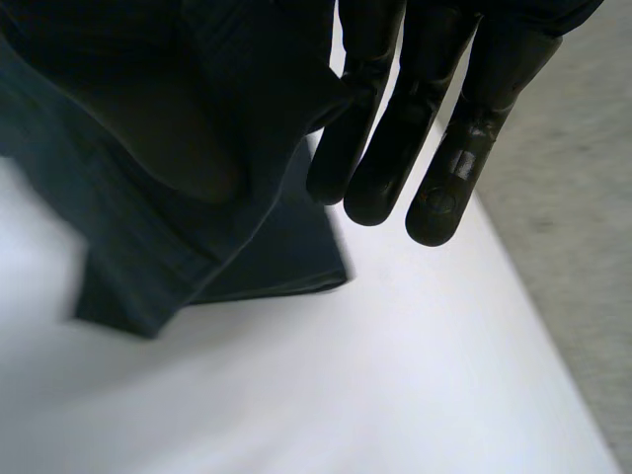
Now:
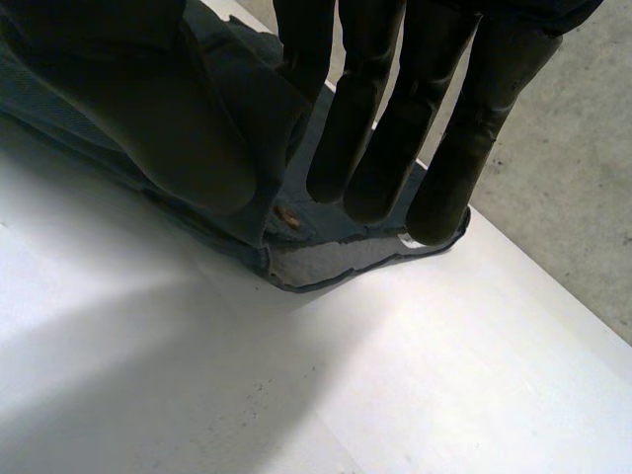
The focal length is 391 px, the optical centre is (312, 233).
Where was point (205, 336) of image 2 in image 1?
[204, 376]
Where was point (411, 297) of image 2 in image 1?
[385, 358]
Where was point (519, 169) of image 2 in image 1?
[564, 236]
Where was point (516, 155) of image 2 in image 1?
[566, 222]
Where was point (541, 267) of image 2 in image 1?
[547, 331]
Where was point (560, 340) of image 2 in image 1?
[517, 415]
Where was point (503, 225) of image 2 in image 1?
[527, 281]
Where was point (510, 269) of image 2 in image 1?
[507, 331]
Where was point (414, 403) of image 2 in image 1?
[342, 455]
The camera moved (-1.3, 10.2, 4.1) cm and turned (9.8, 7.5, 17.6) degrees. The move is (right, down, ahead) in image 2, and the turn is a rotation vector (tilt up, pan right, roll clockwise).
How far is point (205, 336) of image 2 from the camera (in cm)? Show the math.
Match in image 1: (204, 376)
Lens distortion: small
With the camera's turn undone = (204, 376) rotated by (-9.8, -7.5, -17.6) degrees = (201, 504)
Shift in y = 504 - 336 = 168 px
Pixels from centre = 504 - 233 = 271 px
Depth = (focal length * move down - pixels from centre * move ahead) / shift = (391 * 10.2 - 271 * 4.1) / 168 = (3988.2 - 1111.1) / 168 = 2877.1 / 168 = 17.1 cm
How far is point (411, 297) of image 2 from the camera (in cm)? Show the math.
Match in image 1: (385, 358)
Lens distortion: small
With the camera's turn undone = (385, 358) rotated by (-9.8, -7.5, -17.6) degrees = (383, 410)
Shift in y = 410 - 297 = 113 px
Pixels from centre = 410 - 233 = 177 px
Depth = (focal length * move down - pixels from centre * move ahead) / shift = (391 * 10.2 - 177 * 4.1) / 113 = (3988.2 - 725.7) / 113 = 3262.5 / 113 = 28.9 cm
